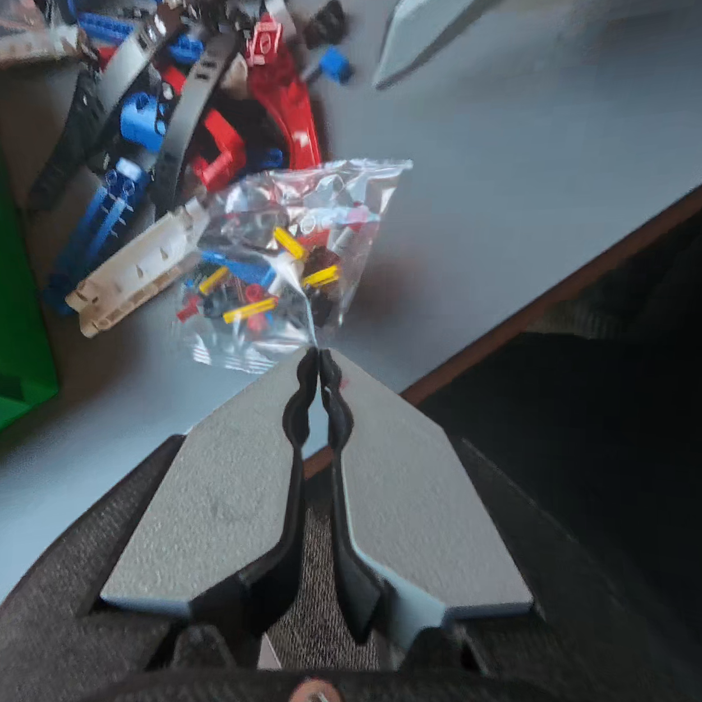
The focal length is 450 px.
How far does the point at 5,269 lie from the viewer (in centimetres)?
23.4

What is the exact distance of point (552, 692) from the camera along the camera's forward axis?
0.173 ft

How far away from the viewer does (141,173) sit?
0.783ft

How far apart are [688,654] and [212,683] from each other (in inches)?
11.78

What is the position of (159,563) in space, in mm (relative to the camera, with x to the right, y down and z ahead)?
(-30, 33, 65)

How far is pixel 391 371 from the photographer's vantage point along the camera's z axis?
18.4 cm

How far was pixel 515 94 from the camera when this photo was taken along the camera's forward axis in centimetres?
20.4

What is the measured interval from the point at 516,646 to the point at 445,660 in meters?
0.010

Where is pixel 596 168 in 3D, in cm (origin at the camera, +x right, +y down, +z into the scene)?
(9.0, -6.6, 18.5)

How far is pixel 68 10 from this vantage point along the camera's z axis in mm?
293

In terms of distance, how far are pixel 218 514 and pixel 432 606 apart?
0.037 metres

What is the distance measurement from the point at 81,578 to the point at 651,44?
0.250 metres

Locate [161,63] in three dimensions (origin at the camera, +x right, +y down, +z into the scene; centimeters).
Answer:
(-10.1, -14.7, 24.6)

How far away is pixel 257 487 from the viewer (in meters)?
0.080

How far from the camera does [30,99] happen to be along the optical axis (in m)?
0.304

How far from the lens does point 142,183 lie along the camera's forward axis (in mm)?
241
